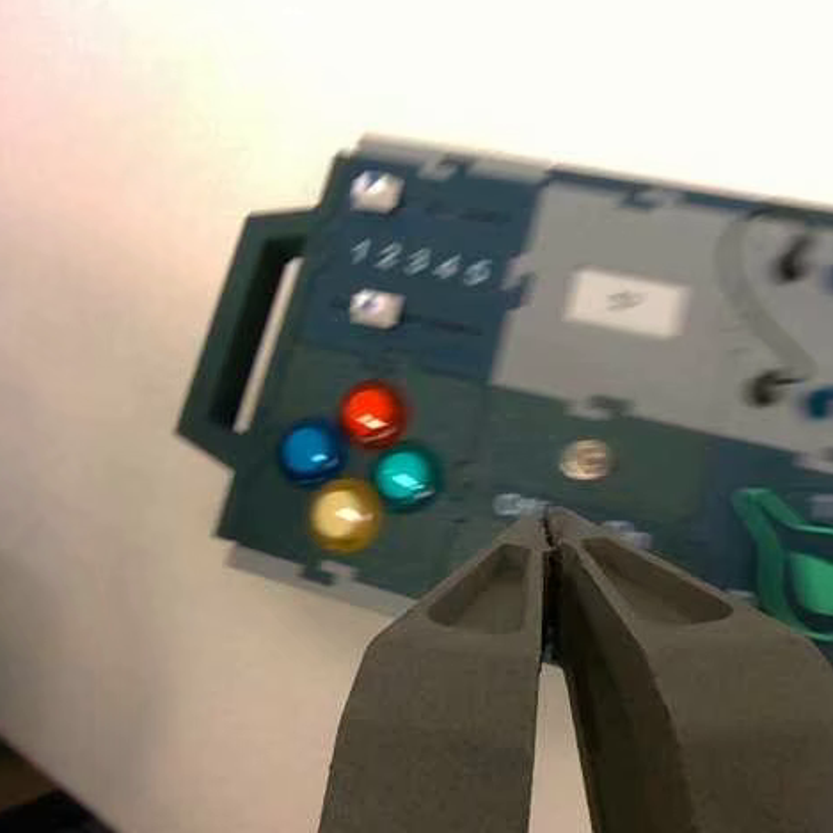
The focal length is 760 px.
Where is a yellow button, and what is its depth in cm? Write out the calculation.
Position in the image: (343, 514)
Edge pixels: (346, 478), (346, 553)
Size in pixels = 553 - 478 = 75 px
Real size: about 3.3 cm
Depth = focal length * real size / size in pixels = 760 * 3.3 / 75 = 33.4 cm
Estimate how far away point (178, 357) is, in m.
0.475
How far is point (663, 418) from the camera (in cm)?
32.7
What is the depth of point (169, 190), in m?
0.502
